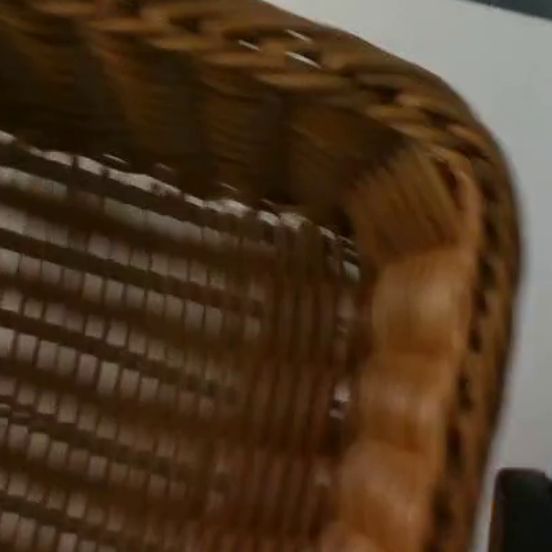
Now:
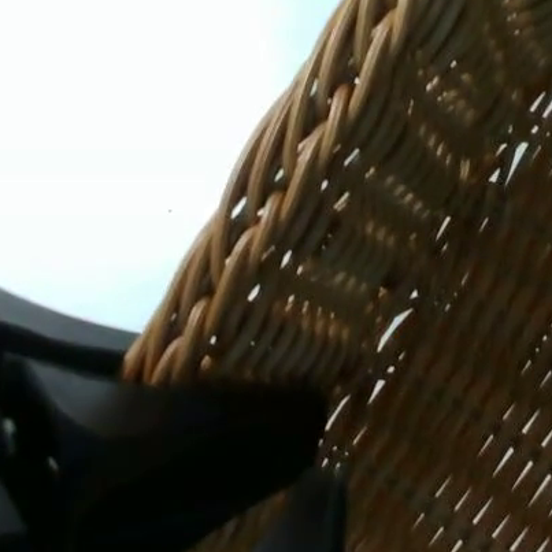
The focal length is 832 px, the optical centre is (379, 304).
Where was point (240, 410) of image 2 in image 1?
out of view
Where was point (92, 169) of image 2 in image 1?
out of view
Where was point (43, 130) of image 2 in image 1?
out of view
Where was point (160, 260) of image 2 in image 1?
out of view
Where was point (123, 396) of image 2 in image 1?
out of view
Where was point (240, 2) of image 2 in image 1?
out of view
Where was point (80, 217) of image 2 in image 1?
out of view
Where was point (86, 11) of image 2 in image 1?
out of view
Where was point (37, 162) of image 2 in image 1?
out of view
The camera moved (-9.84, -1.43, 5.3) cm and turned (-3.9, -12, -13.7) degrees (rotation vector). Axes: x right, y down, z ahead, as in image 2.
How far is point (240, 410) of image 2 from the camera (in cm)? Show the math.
In image 1: out of view, so can't triangulate
Estimated depth ≈ 15.9 cm
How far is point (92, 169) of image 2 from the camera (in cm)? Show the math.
In image 1: out of view, so can't triangulate
Estimated depth ≈ 43.5 cm
